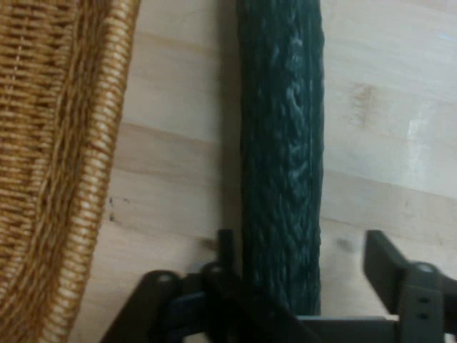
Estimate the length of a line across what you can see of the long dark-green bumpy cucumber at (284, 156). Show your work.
Physical size ~ 3.6 cm
Edges: (241, 158), (322, 156)
Size in the image = sqrt((322 - 241)**2 + (158 - 156)**2) = 81 px
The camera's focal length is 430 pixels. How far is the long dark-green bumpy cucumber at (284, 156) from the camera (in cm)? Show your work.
Distance from the camera = focal length * physical size / size in the image = 430 * 3.6 / 81 = 19.1 cm
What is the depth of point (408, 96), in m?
0.229
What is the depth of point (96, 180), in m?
0.144
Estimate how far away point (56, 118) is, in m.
0.214
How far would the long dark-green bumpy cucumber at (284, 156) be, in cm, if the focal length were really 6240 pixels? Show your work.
Distance from the camera = focal length * physical size / size in the image = 6240 * 3.6 / 81 = 277.3 cm
